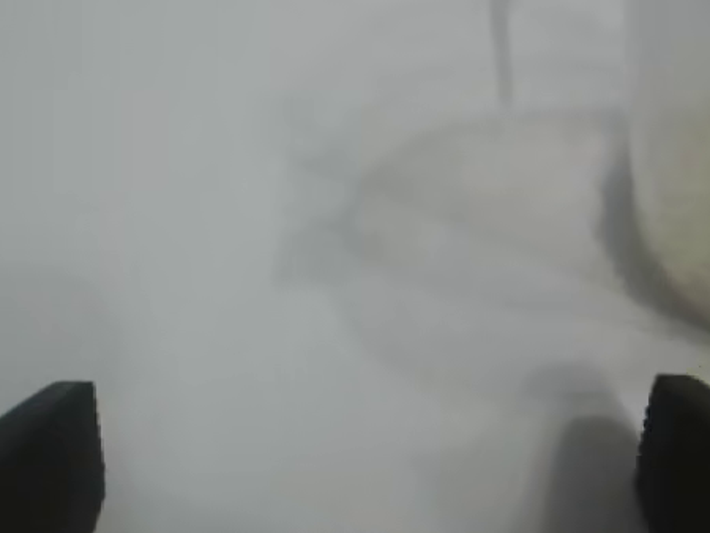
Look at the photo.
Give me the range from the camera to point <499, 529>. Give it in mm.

150

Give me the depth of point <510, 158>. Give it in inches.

7.7

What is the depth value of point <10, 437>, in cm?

10.2

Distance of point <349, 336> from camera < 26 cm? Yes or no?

Yes

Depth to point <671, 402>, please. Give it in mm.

115

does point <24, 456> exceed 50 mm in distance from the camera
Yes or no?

Yes

